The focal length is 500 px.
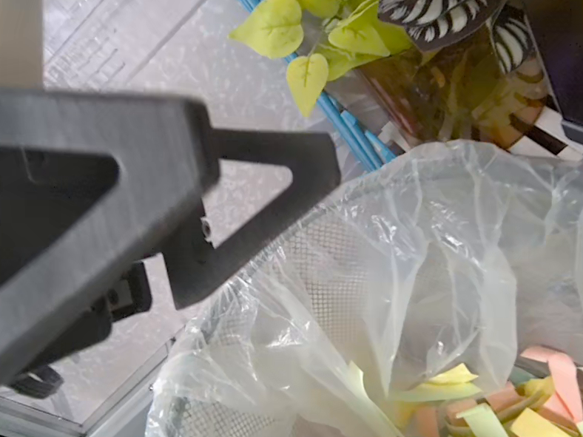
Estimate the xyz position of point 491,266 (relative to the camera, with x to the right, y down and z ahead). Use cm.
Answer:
(9.8, 2.4, 25.6)

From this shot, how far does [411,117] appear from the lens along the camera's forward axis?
1.734 feet

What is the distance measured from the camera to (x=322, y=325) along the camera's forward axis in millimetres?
299

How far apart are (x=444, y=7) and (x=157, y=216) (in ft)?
0.96

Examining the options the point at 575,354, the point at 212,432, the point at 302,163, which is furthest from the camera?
the point at 575,354

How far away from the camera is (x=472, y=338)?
32.8 centimetres

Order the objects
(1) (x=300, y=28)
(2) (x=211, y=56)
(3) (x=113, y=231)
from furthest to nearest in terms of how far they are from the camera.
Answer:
(2) (x=211, y=56), (1) (x=300, y=28), (3) (x=113, y=231)

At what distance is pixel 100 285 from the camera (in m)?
0.09

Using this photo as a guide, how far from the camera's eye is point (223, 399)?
10.58 inches

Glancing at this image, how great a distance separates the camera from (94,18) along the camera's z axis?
1.492ft

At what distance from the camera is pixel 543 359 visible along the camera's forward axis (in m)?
0.33

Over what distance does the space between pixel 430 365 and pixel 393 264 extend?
11.1 centimetres

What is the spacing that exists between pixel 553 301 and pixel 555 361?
0.309 feet

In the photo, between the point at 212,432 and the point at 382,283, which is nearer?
the point at 212,432

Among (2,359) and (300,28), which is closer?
(2,359)

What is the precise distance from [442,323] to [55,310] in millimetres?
283

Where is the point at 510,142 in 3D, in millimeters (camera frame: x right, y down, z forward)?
(216, -67, 530)

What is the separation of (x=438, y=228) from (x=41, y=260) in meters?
0.21

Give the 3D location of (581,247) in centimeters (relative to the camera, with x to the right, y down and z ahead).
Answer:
(10.9, 1.2, 20.1)

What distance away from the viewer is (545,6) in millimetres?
233

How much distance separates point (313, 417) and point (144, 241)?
0.26 meters

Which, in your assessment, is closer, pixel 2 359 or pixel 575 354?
pixel 2 359

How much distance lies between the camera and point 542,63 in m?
0.27
